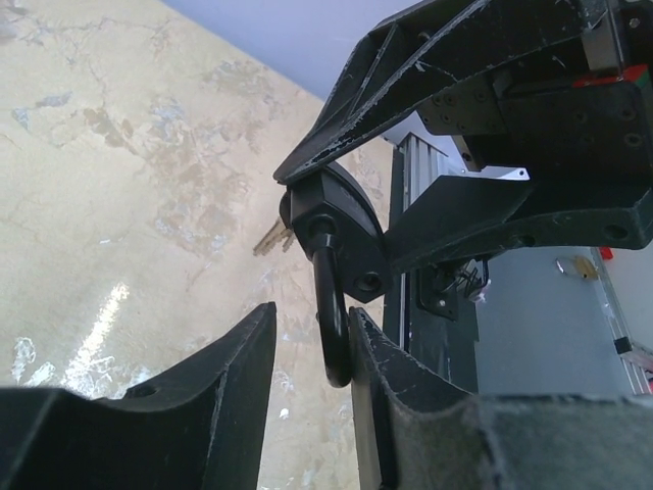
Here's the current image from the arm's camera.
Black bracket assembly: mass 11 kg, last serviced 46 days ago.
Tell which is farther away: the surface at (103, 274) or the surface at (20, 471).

the surface at (103, 274)

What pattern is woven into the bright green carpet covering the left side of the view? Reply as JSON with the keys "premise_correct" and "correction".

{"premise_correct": false, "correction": "There is no bright green carpet; the left side shows a beige, mottled, shiny hard surface."}

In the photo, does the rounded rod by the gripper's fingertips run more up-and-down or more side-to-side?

More up-and-down

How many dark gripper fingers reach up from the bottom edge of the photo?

Two

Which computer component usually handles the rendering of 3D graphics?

The GPU (graphics processing unit)

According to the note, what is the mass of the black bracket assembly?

The black bracket assembly has a mass of 11 kg.

